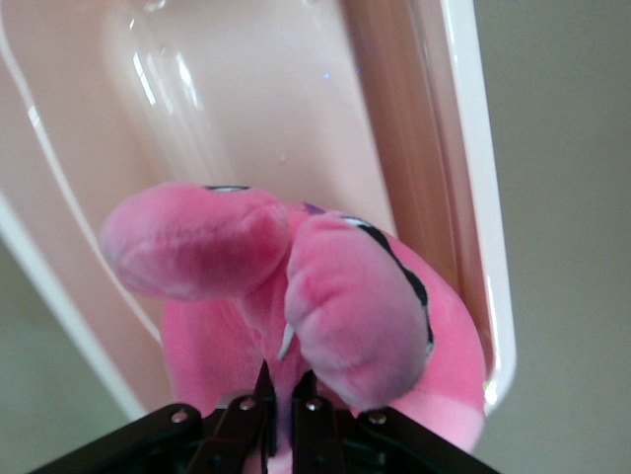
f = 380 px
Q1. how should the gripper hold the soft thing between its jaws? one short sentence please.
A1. squeeze it just firmly enough to keep it from slipping, since the fabric gives easily.

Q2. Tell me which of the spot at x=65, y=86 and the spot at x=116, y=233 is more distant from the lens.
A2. the spot at x=65, y=86

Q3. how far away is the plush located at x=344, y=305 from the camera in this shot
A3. 10.3 cm

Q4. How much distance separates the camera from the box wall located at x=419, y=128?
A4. 28.4 cm

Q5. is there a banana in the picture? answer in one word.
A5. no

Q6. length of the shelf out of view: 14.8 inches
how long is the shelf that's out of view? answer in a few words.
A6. 14.8 inches

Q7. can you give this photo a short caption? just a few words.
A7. gripper holding a pink plush over a bin

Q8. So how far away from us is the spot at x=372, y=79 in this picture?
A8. 27.8 cm

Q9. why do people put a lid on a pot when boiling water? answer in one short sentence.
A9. it traps heat so the water boils faster.

